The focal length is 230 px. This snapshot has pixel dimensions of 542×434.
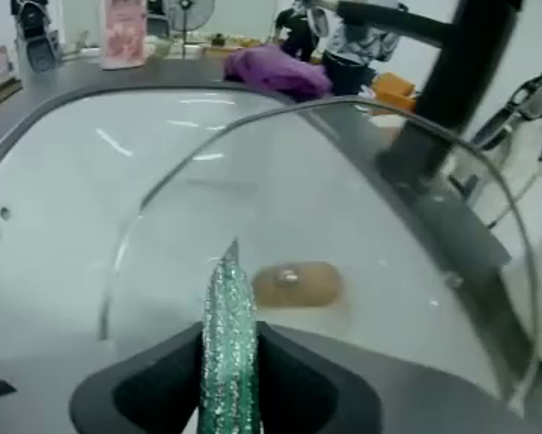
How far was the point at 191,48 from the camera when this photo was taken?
10.103 feet

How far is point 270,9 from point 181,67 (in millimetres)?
4377

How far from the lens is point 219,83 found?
0.293 metres

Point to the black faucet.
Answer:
(470, 27)

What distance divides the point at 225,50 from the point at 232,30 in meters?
0.644

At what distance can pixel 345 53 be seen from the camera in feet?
4.450

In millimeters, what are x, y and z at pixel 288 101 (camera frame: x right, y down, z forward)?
(27, -158, 294)

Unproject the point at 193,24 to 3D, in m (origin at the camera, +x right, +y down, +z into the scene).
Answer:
(-1.043, -2.837, 2.599)

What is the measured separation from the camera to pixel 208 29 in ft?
10.193

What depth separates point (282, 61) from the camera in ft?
0.914

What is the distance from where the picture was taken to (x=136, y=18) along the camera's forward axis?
0.244 metres

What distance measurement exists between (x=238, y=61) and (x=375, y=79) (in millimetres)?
3461

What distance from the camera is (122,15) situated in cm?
22.6

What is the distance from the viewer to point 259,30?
3392 millimetres
